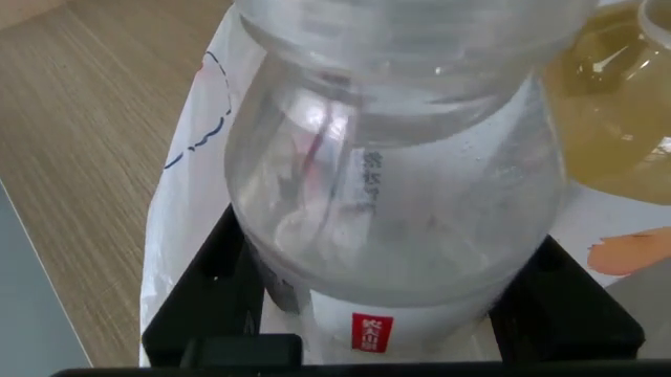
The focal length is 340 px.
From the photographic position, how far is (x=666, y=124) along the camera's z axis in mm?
80

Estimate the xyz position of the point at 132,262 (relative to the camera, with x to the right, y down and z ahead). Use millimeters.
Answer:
(-130, 49, 219)

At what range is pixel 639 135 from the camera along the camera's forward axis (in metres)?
0.083

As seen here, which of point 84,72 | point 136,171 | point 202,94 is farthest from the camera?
point 84,72

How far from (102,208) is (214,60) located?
0.161m

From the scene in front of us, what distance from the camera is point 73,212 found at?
0.245m

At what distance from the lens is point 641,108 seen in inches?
3.23

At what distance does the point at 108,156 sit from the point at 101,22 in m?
0.221

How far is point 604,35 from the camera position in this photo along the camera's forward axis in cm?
8.7

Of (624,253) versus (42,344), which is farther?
(42,344)

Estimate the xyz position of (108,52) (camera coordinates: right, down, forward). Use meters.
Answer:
(-0.236, -0.140, 0.357)

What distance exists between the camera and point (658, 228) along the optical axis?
9.6cm

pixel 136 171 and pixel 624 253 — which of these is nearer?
pixel 624 253

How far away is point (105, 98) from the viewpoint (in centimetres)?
31.4

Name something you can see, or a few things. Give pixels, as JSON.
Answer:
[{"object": "clear bottle", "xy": [388, 199]}]

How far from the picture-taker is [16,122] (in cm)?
30.3

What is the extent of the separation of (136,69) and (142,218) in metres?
0.180
